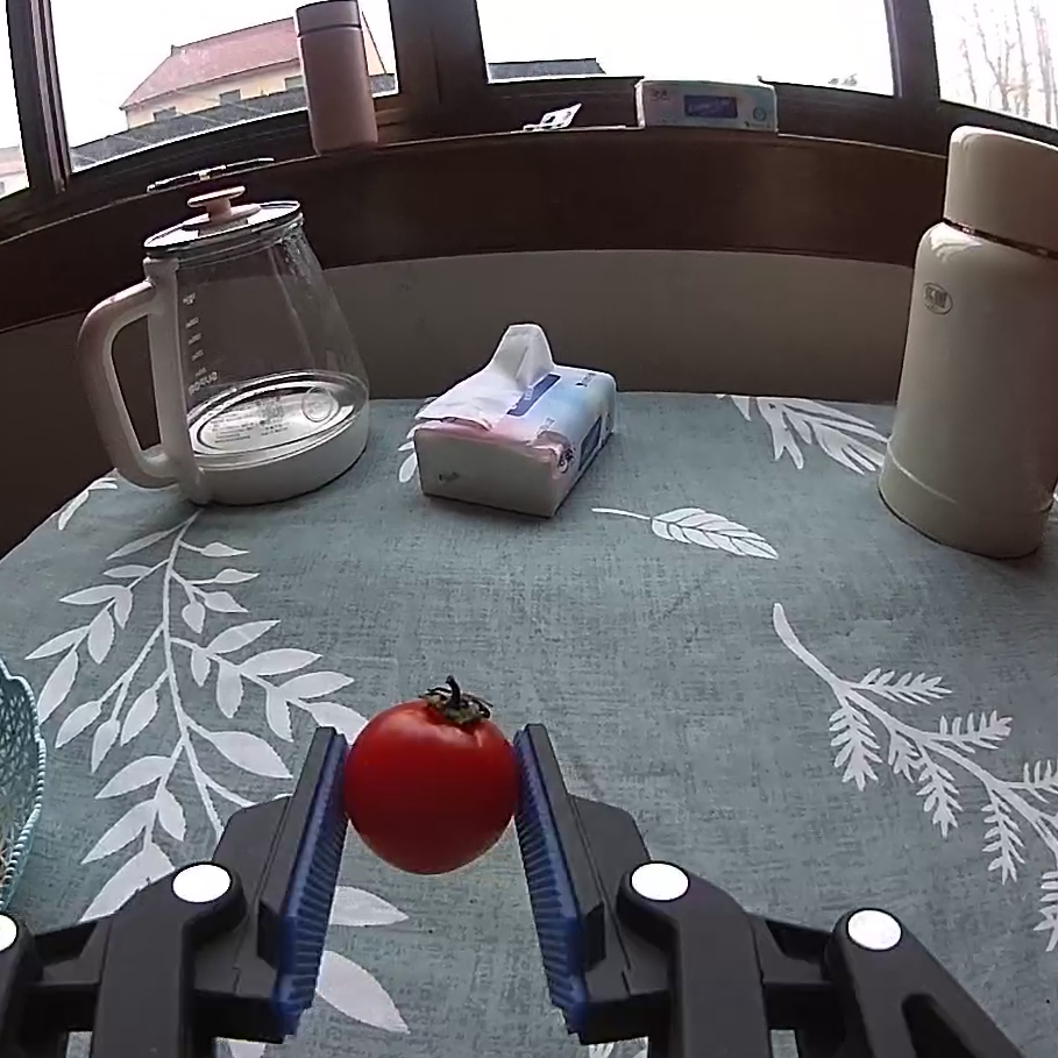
**Question:** I need the width of the cherry tomato at (433,775).
**Answer:** 1.1 in

**Question:** Pick the nearer of the tissue pack and the cherry tomato at (433,775).
**Answer:** the cherry tomato

**Question:** How much distance lies between the kettle at (258,376) and the cherry tomato at (433,775), point to point?
**Answer:** 16.3 in

